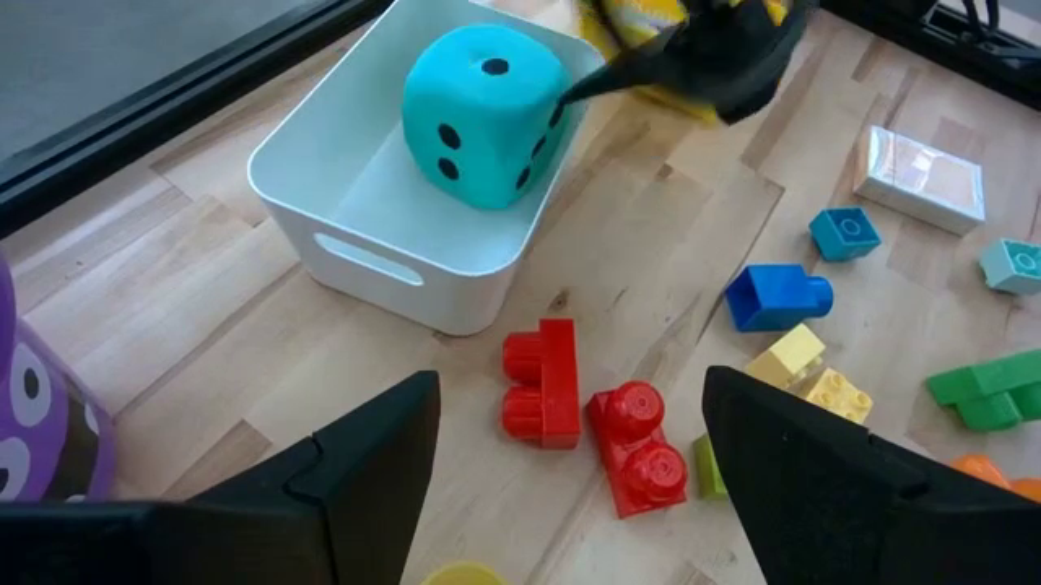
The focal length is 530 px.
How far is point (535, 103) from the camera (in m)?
0.295
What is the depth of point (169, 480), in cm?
25.3
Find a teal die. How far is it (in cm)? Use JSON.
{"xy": [483, 114], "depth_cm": 28.8}
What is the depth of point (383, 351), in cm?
29.9
